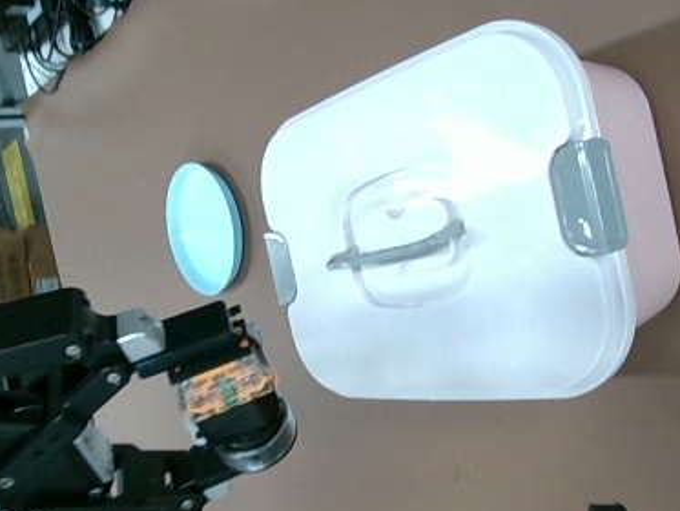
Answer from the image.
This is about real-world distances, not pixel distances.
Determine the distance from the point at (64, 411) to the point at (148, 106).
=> 881 mm
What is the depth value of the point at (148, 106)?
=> 1128 mm
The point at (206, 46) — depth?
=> 969 mm
